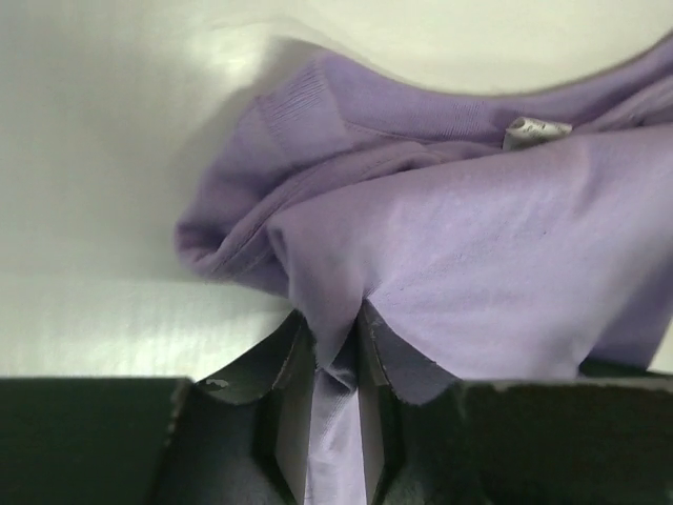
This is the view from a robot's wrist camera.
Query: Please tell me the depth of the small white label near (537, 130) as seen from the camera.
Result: 148 mm
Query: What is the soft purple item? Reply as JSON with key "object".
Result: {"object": "garment"}
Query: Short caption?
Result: Gripper pinching crumpled fabric
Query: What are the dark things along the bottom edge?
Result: Gripper fingers
